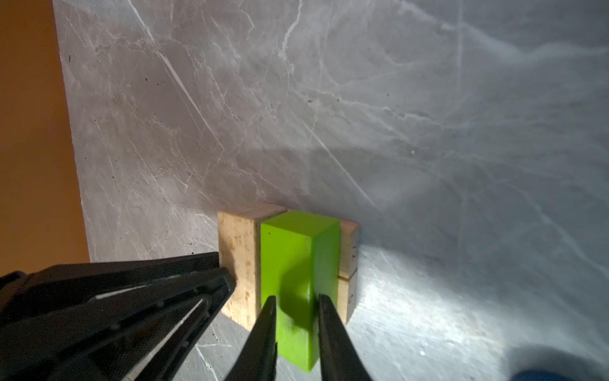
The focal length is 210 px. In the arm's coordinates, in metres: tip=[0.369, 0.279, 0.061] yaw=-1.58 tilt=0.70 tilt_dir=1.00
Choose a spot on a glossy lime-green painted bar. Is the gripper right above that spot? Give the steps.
Glossy lime-green painted bar: pixel (293, 243)
Where the gripper would land: (295, 306)
Offset right in the picture ≈ -0.001 m
Offset up in the picture ≈ 0.027 m
Picture right, in the arm's axes = (cos(yaw), sin(yaw)) = (cos(-1.58), sin(-1.58)) = (-0.009, -1.000)
Picture up, in the arm's axes = (-sin(yaw), cos(yaw)) = (1.000, -0.009)
Move = offset right × picture right + offset up × picture up = -0.001 × (-0.009, -1.000) + 0.027 × (1.000, -0.009) = (0.027, 0.001) m
Target = tip + move = (0.369, 0.279) + (0.027, 0.001) = (0.396, 0.280) m
Length of the move = √(0.027² + 0.001²) = 0.027 m
Lined up (within 0.02 m)? 0.027 ≥ 0.02, so no
